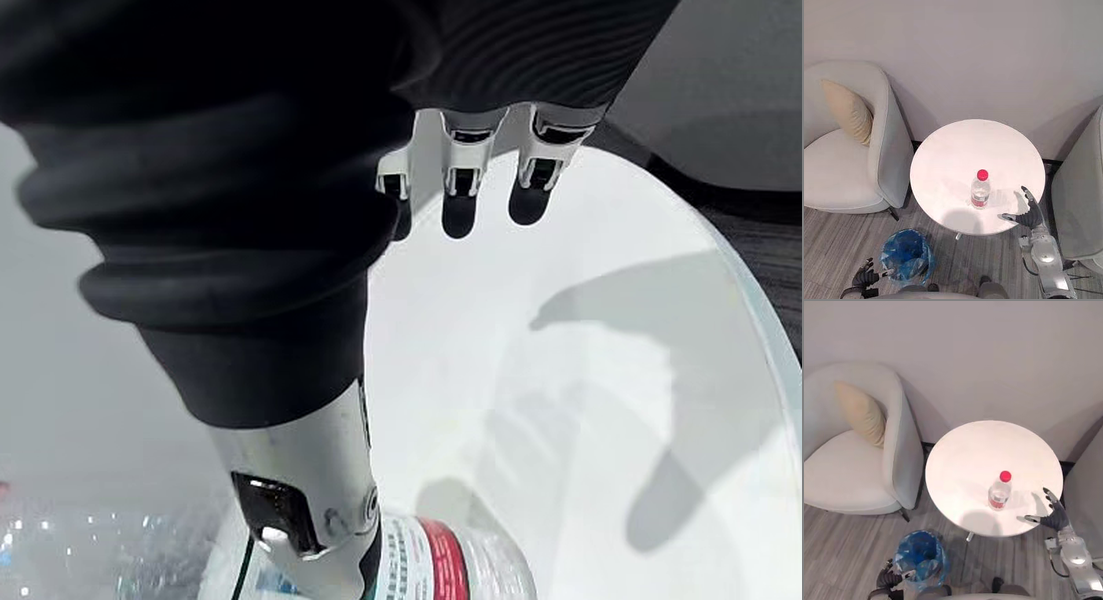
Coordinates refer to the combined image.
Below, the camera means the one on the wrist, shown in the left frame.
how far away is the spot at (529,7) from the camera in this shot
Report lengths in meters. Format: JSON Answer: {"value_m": 0.052}
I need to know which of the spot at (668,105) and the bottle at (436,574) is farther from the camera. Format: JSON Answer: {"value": "spot at (668,105)"}
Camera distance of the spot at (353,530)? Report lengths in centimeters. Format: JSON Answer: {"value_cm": 7.4}
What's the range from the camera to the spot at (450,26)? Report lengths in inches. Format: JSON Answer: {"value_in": 2.1}
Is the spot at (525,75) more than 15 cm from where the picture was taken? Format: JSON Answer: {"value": false}
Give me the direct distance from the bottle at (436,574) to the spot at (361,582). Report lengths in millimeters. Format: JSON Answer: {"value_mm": 108}
